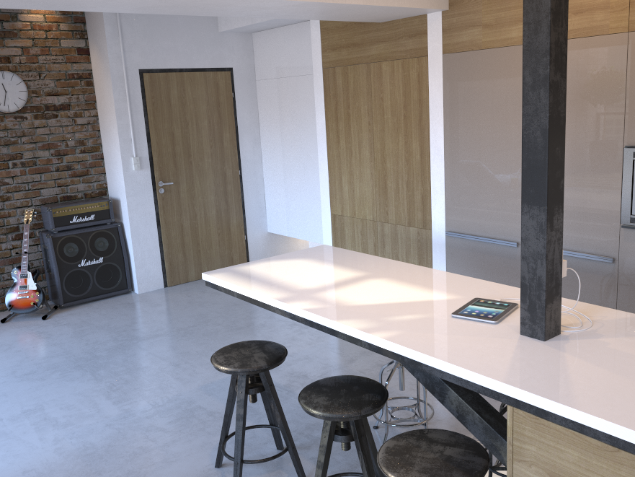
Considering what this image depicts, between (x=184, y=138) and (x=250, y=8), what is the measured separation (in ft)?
10.1

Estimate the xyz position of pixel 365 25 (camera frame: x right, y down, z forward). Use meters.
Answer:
(0.34, -1.52, 4.57)

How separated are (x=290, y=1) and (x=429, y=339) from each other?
1.97m

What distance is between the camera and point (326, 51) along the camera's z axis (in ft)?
16.3

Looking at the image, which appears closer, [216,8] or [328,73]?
[216,8]

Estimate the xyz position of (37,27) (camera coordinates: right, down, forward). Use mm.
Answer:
(-2544, -1911, 5860)

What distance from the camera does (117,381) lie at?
4284mm

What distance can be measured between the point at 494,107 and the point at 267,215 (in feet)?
12.1

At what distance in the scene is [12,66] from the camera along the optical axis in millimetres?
5777

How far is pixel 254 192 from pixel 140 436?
149 inches

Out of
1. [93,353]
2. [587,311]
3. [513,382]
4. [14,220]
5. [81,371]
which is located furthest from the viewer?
[14,220]

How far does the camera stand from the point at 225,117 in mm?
6616

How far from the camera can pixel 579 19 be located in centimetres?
331

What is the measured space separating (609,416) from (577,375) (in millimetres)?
253

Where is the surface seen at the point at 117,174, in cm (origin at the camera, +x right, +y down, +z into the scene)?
(-192, -61, 618)

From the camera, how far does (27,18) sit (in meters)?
5.80

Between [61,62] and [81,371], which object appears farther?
[61,62]

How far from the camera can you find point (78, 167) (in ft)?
20.5

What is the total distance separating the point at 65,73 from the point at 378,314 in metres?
4.76

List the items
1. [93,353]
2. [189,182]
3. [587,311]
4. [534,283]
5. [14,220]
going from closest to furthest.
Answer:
[534,283] < [587,311] < [93,353] < [14,220] < [189,182]

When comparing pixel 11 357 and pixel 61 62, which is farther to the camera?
pixel 61 62

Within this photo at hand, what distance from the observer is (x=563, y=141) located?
2.07m

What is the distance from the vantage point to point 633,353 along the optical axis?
6.61 feet
